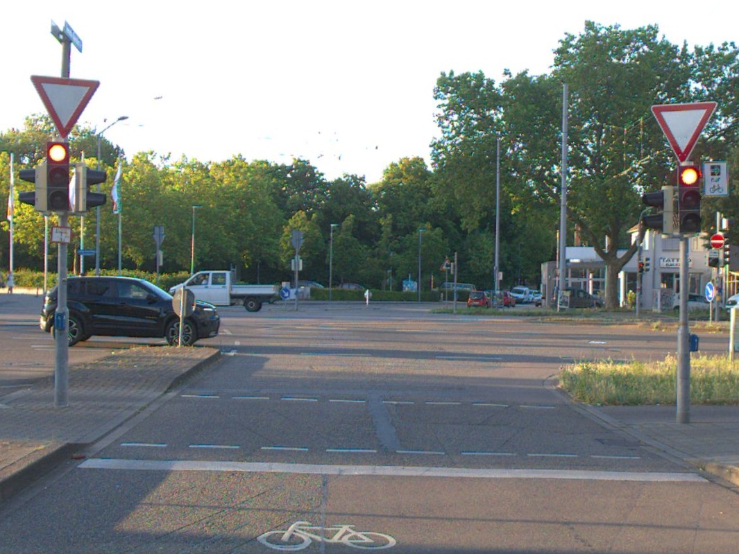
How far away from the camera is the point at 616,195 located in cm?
6404

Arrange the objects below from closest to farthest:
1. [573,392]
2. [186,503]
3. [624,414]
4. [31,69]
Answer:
[186,503] < [31,69] < [624,414] < [573,392]

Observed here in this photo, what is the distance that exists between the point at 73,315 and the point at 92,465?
16267mm

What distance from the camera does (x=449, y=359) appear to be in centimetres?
2445

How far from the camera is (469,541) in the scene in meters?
7.20

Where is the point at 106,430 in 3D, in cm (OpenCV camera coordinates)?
(-282, 157, 1203)

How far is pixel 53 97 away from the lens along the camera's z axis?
45.7ft

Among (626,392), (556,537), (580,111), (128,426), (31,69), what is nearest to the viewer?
(556,537)

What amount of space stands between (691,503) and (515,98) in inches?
2350

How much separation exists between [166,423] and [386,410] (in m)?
3.23

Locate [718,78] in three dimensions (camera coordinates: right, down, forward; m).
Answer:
(21.77, -11.85, 69.71)

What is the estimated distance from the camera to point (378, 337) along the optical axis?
31.1 m

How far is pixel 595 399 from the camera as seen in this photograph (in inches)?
652

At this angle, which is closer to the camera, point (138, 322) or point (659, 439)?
point (659, 439)

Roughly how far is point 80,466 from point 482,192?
57.3 m

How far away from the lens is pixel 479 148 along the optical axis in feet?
215

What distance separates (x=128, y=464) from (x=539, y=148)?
2186 inches

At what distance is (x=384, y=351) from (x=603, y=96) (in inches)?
1862

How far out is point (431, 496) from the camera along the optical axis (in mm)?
8806

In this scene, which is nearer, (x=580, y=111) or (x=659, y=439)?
(x=659, y=439)

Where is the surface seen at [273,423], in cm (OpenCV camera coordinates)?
(-113, 164, 1313)

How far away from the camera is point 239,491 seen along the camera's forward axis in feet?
28.8
